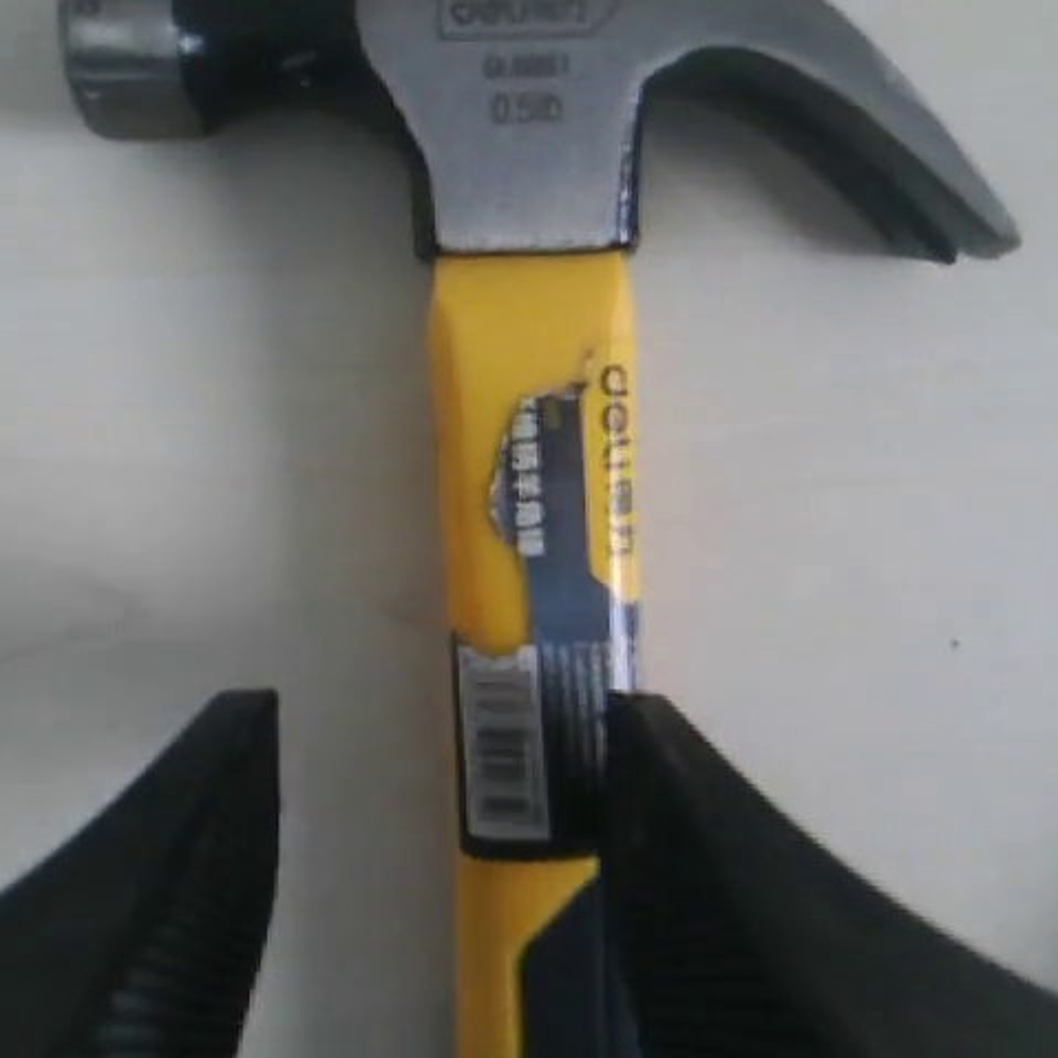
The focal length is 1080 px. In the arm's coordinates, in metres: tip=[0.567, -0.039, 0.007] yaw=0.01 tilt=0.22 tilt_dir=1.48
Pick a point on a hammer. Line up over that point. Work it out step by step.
Hammer: pixel (509, 100)
Spot straight below the gripper: (449, 730)
Gap right in the picture ≈ 0.007 m
Gap up in the picture ≈ 0.074 m
Picture right, in the arm's axes = (cos(yaw), sin(yaw)) = (cos(0.01), sin(0.01)) = (1.000, 0.010)
Picture up, in the arm's axes = (-sin(yaw), cos(yaw)) = (-0.010, 1.000)
Move = gap right × picture right + gap up × picture up = 0.007 × (1.000, 0.010) + 0.074 × (-0.010, 1.000) = (0.006, 0.074) m
New position = tip + move = (0.567, -0.039) + (0.006, 0.074) = (0.573, 0.035) m
Distance to move = √(0.006² + 0.074²) = 0.074 m
Already lined up (within 0.02 m)? 0.074 ≥ 0.02, so no
